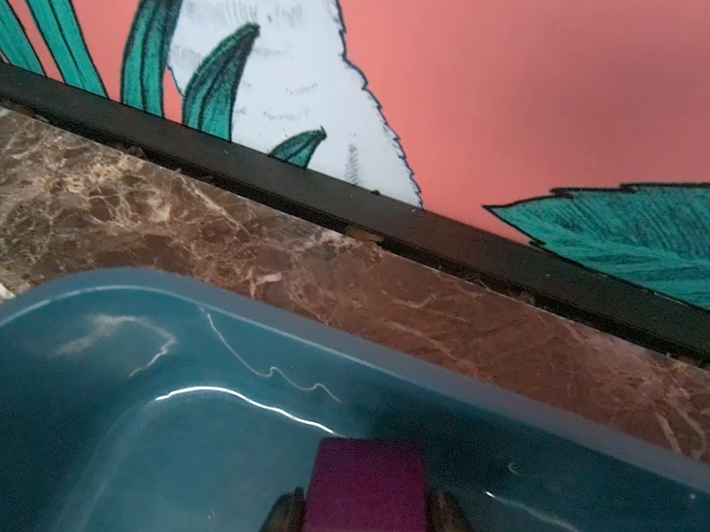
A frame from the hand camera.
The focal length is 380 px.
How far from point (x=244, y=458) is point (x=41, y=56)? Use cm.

Roughly 25.3 centimeters.

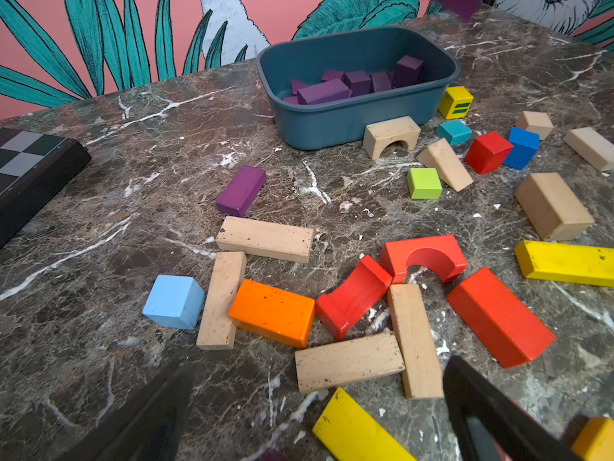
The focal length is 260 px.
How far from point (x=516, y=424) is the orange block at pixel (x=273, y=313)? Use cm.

Roughly 14.9 centimeters.

